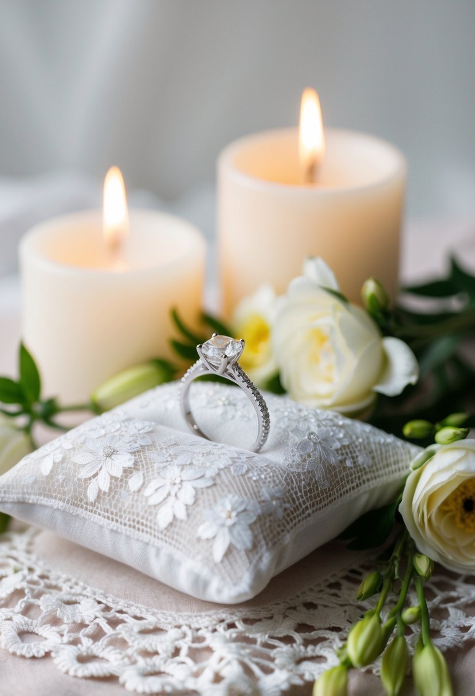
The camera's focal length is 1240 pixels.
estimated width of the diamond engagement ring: 0.018 m.
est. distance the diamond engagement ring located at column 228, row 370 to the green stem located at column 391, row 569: 0.064 m.
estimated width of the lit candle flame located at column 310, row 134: 0.008 m.
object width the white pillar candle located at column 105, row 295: 0.064 m.
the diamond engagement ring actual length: 0.029 m.
